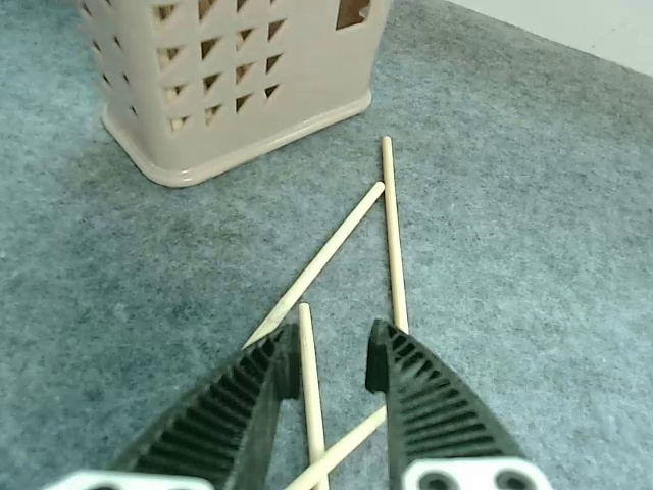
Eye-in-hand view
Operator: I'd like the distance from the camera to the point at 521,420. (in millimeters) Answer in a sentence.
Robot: Judging by eye, the point at 521,420 is 195 mm from the camera.
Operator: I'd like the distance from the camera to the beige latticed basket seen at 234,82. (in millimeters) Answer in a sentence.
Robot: Judging by eye, the beige latticed basket seen at 234,82 is 215 mm from the camera.
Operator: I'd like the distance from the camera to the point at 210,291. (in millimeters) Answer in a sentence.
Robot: Judging by eye, the point at 210,291 is 202 mm from the camera.
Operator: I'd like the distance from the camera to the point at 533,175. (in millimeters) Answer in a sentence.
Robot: Judging by eye, the point at 533,175 is 298 mm from the camera.
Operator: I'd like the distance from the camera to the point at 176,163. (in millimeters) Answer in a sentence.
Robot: Judging by eye, the point at 176,163 is 229 mm from the camera.
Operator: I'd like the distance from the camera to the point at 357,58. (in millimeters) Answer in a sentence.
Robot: Judging by eye, the point at 357,58 is 259 mm from the camera.
